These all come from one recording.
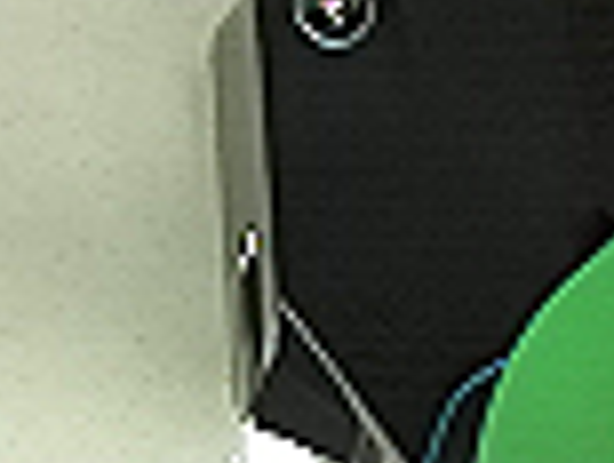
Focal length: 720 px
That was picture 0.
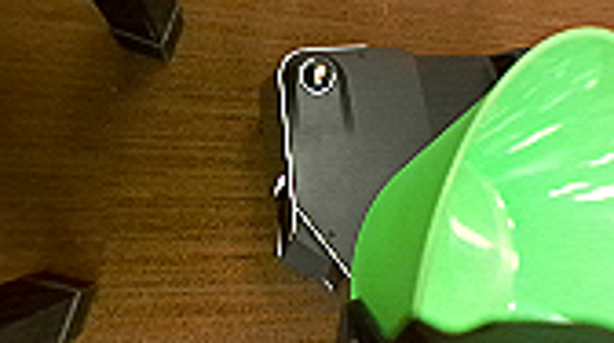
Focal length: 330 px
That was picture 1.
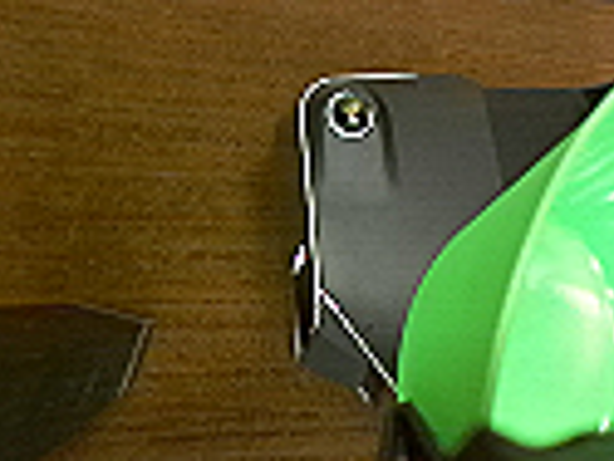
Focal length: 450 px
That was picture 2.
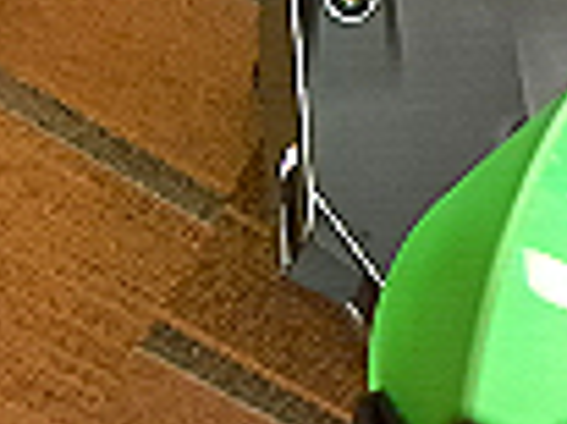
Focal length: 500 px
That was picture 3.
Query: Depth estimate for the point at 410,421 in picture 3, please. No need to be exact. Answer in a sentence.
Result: It's roughly 12 cm from the lens.
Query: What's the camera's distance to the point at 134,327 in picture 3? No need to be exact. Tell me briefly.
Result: Close to 72 cm.
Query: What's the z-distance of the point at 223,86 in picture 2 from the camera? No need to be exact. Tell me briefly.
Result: Close to 78 cm.
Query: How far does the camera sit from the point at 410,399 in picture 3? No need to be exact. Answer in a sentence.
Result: I'd say 12 cm.
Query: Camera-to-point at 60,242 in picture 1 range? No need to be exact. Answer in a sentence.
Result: That's 66 cm.
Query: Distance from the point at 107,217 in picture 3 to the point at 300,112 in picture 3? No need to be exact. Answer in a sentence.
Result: That's roughly 39 cm.
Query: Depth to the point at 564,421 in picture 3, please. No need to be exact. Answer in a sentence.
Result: The point at 564,421 in picture 3 sits about 17 cm away.
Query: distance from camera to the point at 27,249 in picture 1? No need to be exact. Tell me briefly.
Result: Maybe 65 cm.
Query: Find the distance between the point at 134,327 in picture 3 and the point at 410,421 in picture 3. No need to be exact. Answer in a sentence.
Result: It's about 66 cm.
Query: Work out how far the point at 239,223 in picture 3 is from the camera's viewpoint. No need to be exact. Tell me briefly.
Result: Somewhere near 74 cm.
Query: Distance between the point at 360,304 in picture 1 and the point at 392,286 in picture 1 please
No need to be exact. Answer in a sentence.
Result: I'd say 2 cm.
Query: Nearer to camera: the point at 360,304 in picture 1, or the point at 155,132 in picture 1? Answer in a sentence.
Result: The point at 360,304 in picture 1 is closest.
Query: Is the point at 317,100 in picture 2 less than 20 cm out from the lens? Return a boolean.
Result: False
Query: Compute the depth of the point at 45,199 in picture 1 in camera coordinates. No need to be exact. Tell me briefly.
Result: Maybe 66 cm.
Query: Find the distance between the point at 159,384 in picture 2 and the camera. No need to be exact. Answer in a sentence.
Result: That's 71 cm.
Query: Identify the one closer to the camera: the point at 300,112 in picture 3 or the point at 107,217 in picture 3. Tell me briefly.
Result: The point at 300,112 in picture 3.
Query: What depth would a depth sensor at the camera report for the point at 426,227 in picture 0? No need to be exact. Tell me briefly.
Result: Around 46 cm.
